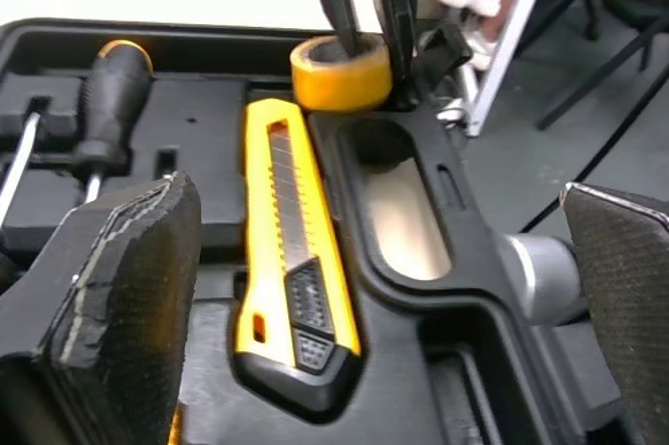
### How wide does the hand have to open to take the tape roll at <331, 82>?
approximately 4.3 centimeters

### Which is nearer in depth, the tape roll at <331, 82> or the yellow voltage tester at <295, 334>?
the yellow voltage tester

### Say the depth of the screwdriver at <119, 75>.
approximately 22.3 centimeters

